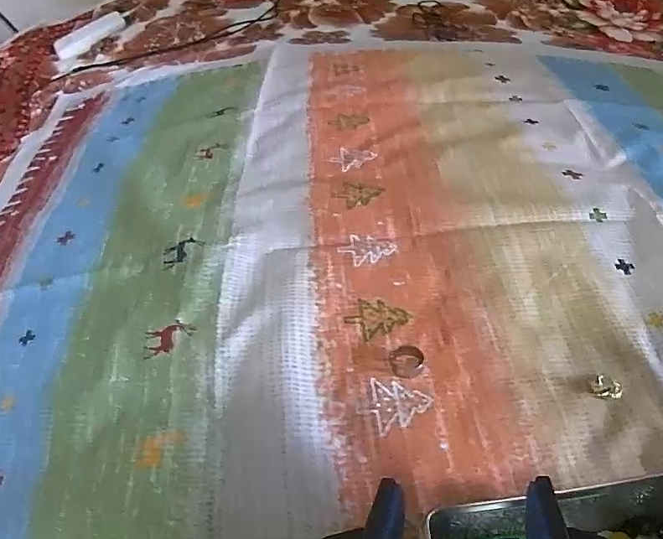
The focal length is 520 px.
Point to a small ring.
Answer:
(408, 362)

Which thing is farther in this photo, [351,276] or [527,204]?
[527,204]

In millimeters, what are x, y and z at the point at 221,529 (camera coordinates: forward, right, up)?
(230, -61, -123)

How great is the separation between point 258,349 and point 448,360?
117mm

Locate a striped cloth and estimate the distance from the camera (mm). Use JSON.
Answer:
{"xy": [204, 287], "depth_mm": 360}

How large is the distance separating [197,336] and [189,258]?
7.9cm

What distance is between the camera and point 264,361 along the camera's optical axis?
30.7 cm

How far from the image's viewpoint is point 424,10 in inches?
30.63

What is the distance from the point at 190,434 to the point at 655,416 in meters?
0.272

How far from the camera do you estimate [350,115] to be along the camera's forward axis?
1.745 feet

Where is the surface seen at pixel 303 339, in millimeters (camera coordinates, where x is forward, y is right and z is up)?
(317, -17, -43)

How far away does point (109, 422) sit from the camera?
28.6cm

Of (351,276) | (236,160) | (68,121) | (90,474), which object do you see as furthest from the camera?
(68,121)

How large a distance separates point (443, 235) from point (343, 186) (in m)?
0.104

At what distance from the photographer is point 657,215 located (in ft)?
1.231

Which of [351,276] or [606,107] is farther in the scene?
[606,107]

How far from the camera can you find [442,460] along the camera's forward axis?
9.76 inches

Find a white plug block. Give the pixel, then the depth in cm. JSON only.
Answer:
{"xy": [91, 37], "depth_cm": 83.8}

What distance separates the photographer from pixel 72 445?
277mm

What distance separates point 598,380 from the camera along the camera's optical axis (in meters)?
0.273
